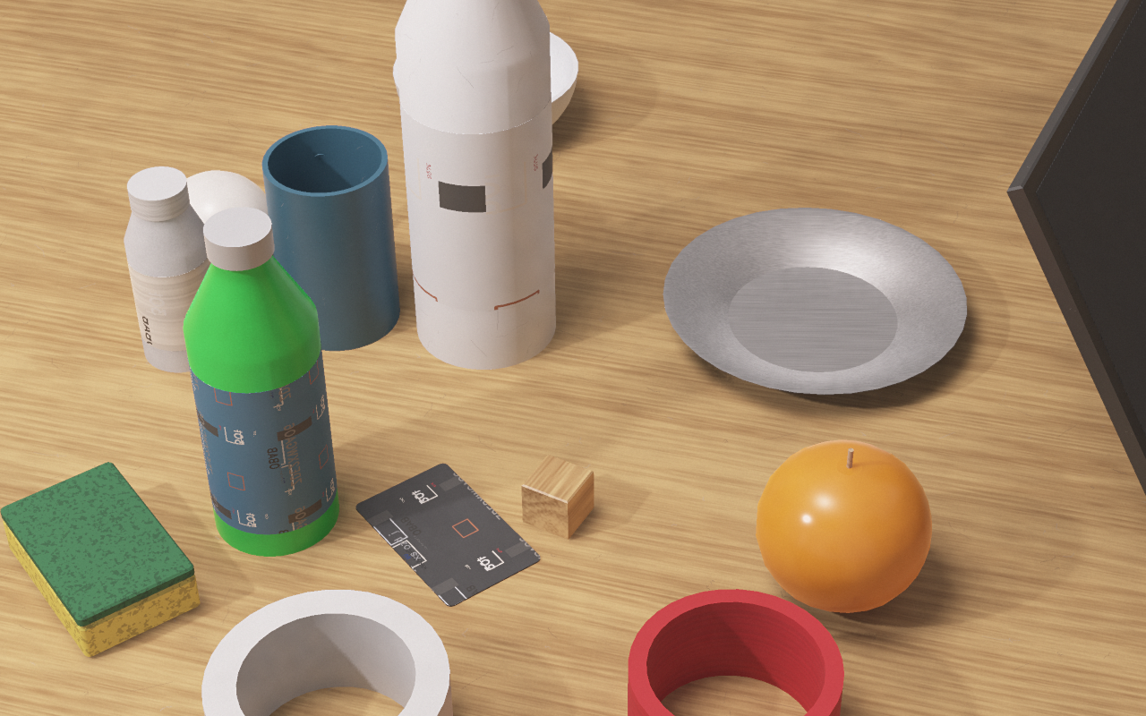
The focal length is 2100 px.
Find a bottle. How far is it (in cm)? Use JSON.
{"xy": [260, 393], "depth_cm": 94.9}
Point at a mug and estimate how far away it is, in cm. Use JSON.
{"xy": [336, 229], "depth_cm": 108.4}
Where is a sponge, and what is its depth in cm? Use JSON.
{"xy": [100, 558], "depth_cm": 97.7}
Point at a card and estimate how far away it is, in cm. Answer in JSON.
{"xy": [448, 534], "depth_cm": 102.4}
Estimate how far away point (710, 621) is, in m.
0.929
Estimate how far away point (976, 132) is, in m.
1.290
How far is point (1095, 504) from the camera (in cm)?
103.7
